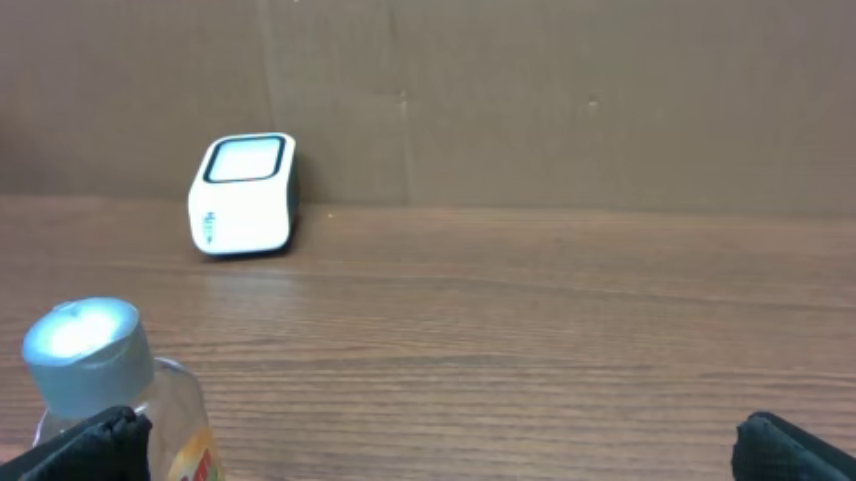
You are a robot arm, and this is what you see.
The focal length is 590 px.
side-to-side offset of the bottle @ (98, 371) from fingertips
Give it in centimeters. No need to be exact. It comes to 10 cm left.
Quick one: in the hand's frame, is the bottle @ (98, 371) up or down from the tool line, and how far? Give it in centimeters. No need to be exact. Shift 4 cm down.
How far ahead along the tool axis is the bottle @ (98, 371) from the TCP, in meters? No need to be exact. About 0.06 m.
